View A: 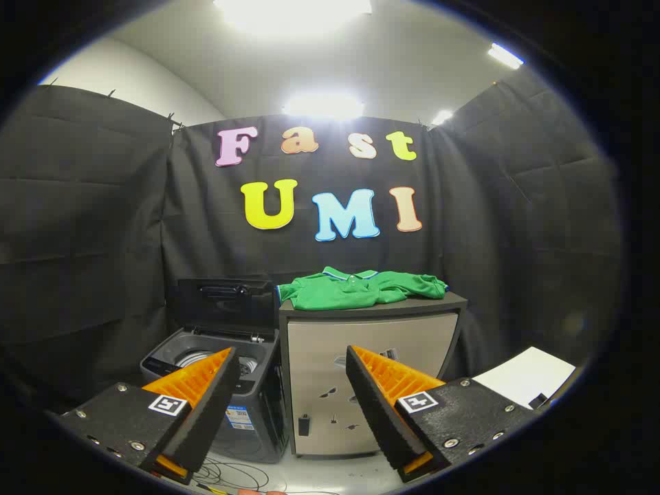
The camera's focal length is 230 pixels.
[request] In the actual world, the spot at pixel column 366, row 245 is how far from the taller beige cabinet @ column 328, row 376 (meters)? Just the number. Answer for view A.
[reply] 0.91
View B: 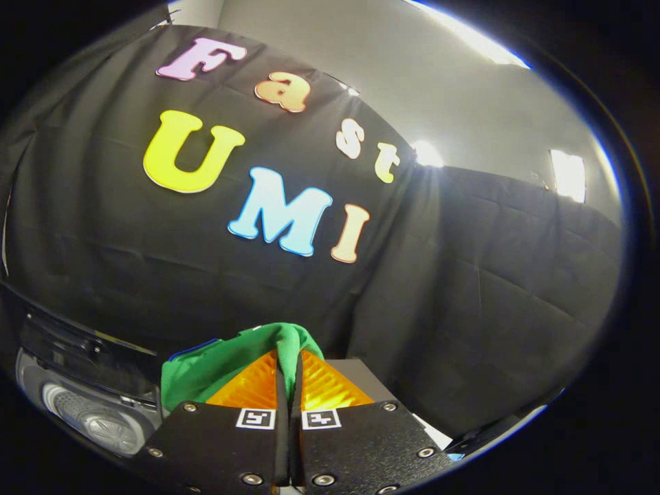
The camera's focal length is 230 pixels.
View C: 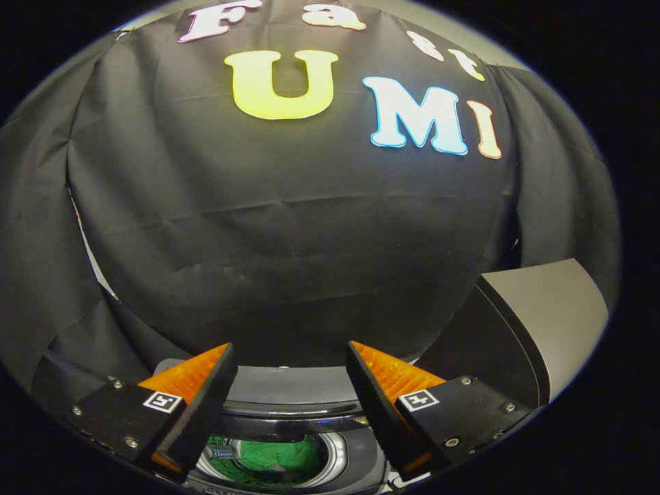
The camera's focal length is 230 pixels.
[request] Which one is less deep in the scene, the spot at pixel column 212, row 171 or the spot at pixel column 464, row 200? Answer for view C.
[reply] spot at pixel column 212, row 171
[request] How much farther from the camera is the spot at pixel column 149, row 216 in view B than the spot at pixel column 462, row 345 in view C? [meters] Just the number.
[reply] 0.34
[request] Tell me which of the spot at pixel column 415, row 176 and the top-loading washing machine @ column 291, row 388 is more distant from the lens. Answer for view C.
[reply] spot at pixel column 415, row 176
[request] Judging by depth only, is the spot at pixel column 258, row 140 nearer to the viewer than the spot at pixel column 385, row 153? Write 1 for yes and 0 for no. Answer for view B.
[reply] 1
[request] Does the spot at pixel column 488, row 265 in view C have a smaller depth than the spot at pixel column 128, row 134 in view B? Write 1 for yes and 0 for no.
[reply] 0
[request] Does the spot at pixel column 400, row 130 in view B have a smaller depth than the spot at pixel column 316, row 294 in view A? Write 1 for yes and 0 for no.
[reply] 0
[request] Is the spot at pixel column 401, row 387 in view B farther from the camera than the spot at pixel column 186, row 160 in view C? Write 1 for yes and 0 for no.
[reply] 1
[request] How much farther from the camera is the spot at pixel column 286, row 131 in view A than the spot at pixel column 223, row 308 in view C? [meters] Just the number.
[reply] 0.65
